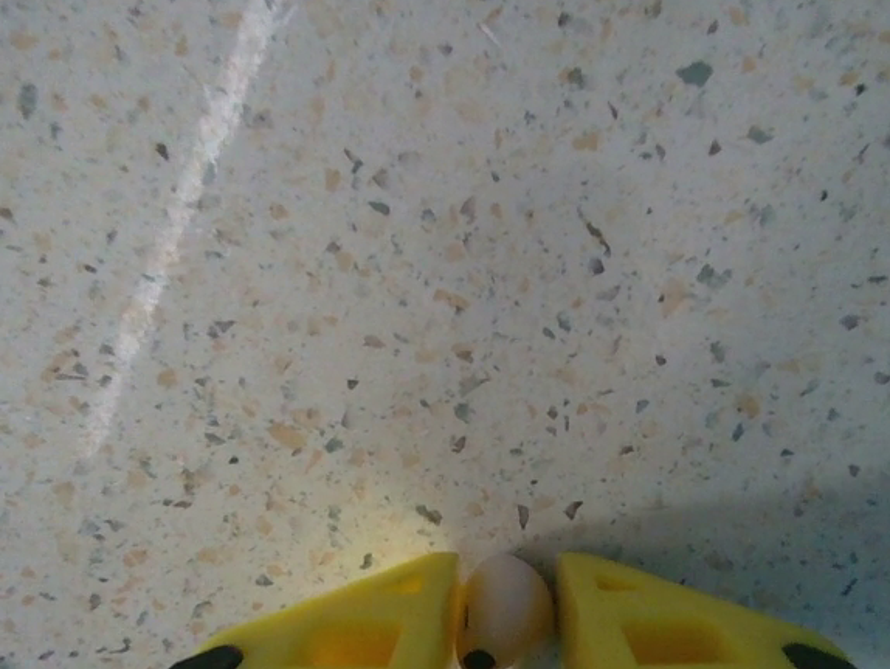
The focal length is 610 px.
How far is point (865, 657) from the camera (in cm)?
9.4
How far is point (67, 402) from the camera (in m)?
0.092
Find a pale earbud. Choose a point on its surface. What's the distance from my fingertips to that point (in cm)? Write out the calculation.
Where the fingertips would meet: pixel (507, 581), depth ≈ 9.3 cm
Pale earbud: pixel (504, 617), depth ≈ 8.2 cm
Ahead = object depth - fingertip depth = 8.2 - 9.3 = -1.1 cm
Right of the fingertips ≈ -0.1 cm
Down from the fingertips ≈ 0.1 cm
Straight-line distance = √(ahead² + right² + down²) = √((-1.1)² + (-0.1)² + 0.1²) = 1.1 cm
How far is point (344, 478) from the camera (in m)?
0.092
